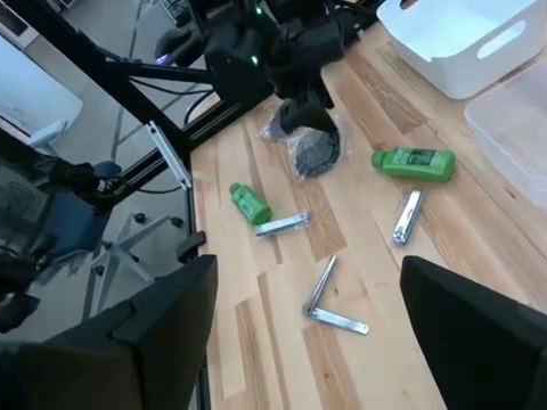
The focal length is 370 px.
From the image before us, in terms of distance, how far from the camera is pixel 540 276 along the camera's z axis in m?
0.332

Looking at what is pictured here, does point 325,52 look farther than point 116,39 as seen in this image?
No

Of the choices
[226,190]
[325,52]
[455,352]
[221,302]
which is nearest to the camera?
[455,352]

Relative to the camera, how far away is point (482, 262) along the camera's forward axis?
0.365m

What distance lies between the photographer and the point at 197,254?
616 millimetres

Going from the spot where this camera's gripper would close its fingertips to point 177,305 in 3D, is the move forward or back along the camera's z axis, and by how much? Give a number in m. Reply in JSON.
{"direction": "back", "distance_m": 0.034}

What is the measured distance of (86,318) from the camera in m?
2.123

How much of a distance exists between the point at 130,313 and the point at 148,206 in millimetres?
2560

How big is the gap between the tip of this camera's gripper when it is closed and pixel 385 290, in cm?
32.5

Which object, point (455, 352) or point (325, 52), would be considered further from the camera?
point (325, 52)

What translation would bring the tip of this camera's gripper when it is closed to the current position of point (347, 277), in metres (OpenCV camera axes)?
(0.077, 0.067, 0.330)

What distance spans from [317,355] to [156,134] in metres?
0.531

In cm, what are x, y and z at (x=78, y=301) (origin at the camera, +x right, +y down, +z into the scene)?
(-121.4, 59.8, 226.8)

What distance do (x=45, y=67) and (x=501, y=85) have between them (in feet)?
17.875

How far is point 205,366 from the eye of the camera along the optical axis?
48.3 centimetres

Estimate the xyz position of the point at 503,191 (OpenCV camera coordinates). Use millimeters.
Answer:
(246, -14, 391)

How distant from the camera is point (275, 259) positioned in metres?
0.515

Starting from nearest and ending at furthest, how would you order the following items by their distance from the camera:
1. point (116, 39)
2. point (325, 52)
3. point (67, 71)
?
point (325, 52) → point (116, 39) → point (67, 71)

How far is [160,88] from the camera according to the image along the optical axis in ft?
2.325

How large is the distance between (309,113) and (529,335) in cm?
41.6

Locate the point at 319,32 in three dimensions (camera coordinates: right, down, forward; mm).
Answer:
(60, -226, 480)

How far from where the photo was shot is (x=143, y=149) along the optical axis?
2.997 m

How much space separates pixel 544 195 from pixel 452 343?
337 millimetres

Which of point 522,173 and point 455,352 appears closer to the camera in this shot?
point 455,352

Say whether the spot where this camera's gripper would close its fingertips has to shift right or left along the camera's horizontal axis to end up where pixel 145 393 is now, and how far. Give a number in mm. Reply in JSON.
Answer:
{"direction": "left", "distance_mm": 33}

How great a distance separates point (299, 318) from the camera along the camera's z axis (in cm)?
44.5

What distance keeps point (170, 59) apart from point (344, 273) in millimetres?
826
